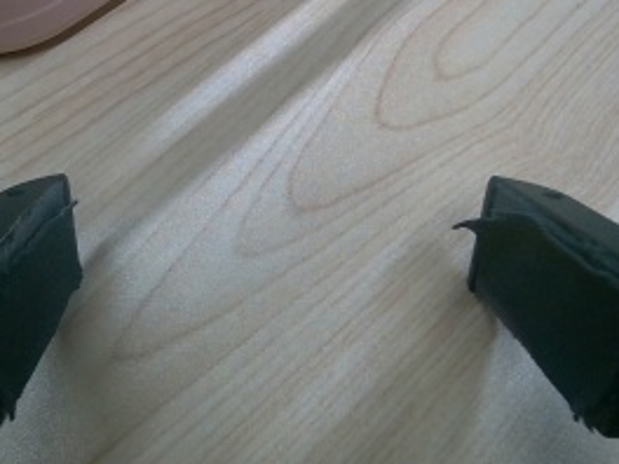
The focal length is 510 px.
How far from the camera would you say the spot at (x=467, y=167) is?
Around 12.0 cm.

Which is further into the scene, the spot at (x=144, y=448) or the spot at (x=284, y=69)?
The spot at (x=284, y=69) is the more distant one.

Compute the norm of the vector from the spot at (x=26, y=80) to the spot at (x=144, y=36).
Best guess: 3.1 cm.

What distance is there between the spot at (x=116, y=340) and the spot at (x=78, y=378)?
Around 0.9 cm, point to point.

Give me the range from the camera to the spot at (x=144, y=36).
Around 12.3 cm.

